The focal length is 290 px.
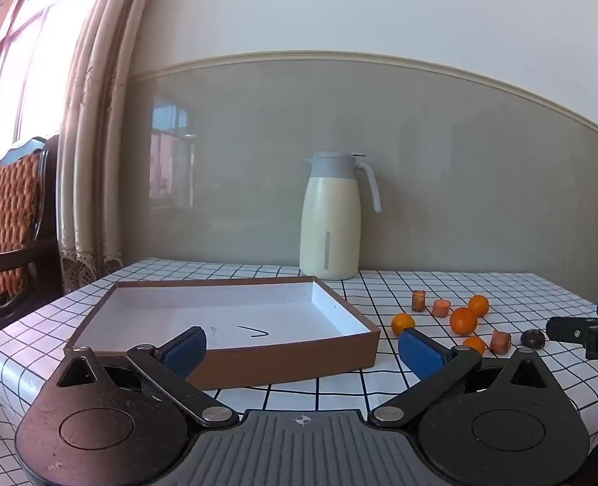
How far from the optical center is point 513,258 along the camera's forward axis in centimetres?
69.4

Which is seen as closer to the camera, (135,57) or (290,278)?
(290,278)

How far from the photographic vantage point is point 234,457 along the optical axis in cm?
4.4

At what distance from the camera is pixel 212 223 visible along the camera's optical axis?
29.20 inches

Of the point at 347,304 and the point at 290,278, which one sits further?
the point at 290,278

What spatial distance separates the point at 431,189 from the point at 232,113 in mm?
546

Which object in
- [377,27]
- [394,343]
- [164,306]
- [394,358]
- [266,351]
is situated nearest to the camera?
[266,351]

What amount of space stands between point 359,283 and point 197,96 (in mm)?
639

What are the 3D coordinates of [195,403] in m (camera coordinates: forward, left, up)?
(0.061, 0.026, -0.039)

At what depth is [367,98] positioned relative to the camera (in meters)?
0.668

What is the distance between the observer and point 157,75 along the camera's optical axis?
0.693m

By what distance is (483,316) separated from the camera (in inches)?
16.58

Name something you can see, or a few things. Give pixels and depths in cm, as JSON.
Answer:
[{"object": "shallow brown box", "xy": [224, 322], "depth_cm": 39.6}, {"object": "checked worktop", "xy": [440, 397], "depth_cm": 6.2}]

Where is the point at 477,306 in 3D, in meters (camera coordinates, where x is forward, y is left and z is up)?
(0.417, -0.300, -0.103)

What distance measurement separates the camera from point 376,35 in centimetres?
64.2

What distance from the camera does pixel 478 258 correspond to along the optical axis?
0.703 meters

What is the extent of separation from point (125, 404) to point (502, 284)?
768 mm

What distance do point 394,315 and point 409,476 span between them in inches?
17.30
